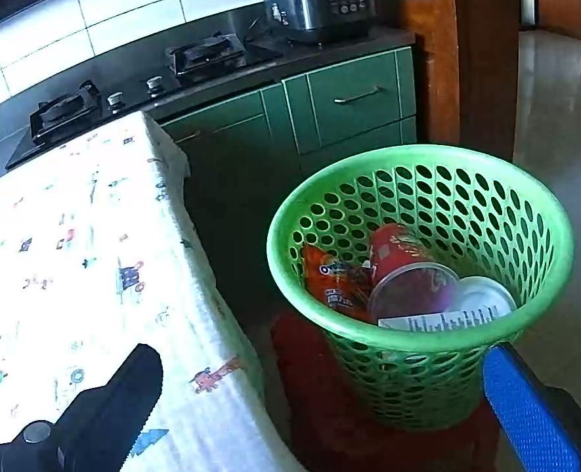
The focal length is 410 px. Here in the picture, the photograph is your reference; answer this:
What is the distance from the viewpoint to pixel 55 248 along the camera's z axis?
39.3cm

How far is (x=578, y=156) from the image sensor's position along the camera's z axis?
5.488 ft

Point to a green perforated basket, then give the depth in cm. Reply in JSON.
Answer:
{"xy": [545, 240], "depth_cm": 31.4}

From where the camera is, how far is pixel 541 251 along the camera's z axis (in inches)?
12.70

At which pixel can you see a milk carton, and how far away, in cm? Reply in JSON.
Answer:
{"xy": [443, 319], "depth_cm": 31.3}

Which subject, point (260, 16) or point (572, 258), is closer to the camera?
point (572, 258)

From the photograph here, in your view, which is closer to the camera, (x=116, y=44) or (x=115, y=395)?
(x=115, y=395)

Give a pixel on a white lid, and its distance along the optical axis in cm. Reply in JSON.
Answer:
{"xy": [486, 294], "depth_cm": 35.8}

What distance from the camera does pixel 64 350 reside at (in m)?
0.269

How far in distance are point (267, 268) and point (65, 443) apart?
111.9 centimetres

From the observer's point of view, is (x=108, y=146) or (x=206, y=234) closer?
(x=108, y=146)

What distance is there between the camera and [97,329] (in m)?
0.282

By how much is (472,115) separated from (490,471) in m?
0.915

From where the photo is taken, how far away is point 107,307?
299 mm

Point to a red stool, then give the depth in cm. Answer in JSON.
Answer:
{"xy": [387, 451], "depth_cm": 42.3}

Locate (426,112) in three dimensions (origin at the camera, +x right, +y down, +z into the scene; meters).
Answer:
(0.400, -0.369, 1.117)

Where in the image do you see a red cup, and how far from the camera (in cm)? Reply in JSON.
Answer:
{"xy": [404, 276], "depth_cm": 34.3}

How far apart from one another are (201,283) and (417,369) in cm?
18.0

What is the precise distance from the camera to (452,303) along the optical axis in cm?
35.5

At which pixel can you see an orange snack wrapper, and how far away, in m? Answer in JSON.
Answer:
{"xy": [335, 284], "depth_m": 0.364}

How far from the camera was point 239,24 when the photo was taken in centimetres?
125.4

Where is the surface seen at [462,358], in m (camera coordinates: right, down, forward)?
(0.128, 0.093, 0.276)

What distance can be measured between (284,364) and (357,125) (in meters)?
0.713
